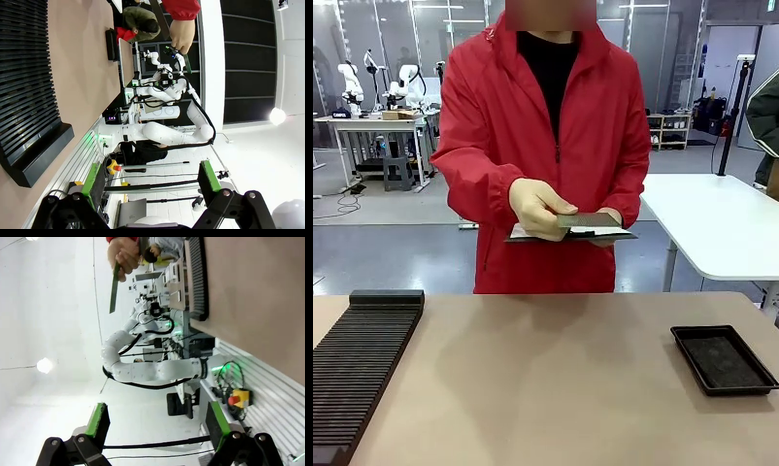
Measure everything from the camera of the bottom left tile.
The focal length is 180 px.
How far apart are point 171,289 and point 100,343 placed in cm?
371.7

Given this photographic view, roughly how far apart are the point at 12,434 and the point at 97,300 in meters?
4.391

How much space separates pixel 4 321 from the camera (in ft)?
13.435

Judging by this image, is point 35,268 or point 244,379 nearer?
point 244,379

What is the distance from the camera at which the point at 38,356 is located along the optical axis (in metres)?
5.218

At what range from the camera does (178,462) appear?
8.222 ft

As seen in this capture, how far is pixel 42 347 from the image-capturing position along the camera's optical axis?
5.151 metres

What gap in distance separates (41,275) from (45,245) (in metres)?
1.002

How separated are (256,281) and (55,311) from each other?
18.727 feet

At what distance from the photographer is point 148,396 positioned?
187.42 inches

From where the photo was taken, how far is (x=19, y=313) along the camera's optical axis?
15.144 ft

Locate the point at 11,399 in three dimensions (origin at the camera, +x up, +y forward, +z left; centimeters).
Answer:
(-147.6, 417.4, 443.4)

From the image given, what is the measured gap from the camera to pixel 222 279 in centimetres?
59.8

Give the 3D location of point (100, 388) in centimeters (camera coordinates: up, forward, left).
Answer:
(-113.3, 525.3, 163.7)

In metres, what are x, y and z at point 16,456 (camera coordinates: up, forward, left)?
(-2.042, 2.274, 2.697)

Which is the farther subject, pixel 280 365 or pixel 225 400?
pixel 225 400

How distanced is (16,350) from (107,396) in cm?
353.4

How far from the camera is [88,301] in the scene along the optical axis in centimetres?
501.6

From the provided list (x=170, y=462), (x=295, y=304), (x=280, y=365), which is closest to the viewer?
(x=295, y=304)

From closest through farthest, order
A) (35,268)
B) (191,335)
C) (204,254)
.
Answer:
(204,254) < (191,335) < (35,268)

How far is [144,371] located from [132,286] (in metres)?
4.557

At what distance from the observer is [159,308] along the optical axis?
1034 millimetres

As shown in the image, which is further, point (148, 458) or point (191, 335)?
point (148, 458)
